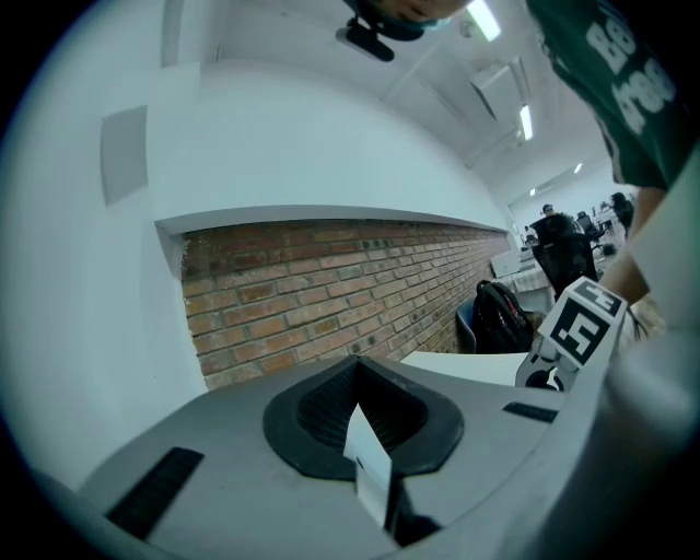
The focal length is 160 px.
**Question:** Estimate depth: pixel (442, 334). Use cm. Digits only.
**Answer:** 88.3

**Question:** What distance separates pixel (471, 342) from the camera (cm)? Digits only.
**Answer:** 82.8

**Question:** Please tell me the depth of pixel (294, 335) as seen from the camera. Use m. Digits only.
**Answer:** 0.522

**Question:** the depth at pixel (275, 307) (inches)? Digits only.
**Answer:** 20.4

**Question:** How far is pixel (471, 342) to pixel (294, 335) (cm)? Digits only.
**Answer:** 97.4

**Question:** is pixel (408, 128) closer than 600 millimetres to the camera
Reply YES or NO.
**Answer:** NO

